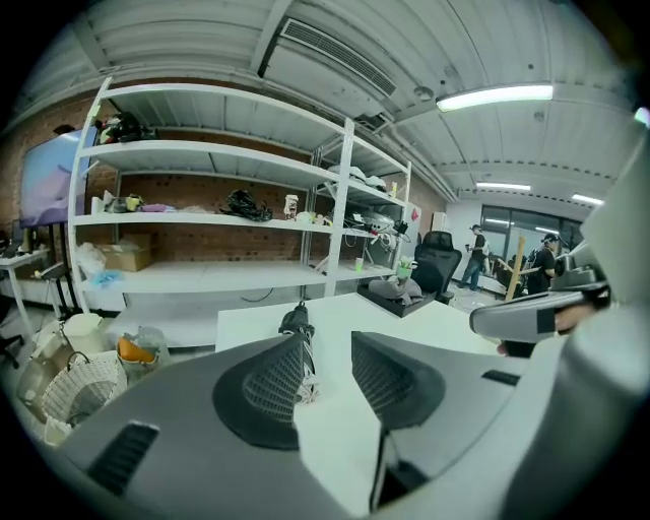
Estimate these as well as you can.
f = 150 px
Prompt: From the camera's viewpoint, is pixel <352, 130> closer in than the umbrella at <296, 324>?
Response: No.

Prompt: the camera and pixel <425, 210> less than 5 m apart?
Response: Yes.

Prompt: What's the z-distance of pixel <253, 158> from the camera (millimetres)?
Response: 781 mm.

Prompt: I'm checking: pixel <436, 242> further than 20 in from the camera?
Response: Yes.

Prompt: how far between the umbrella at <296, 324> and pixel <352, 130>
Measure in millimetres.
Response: 1506 mm.

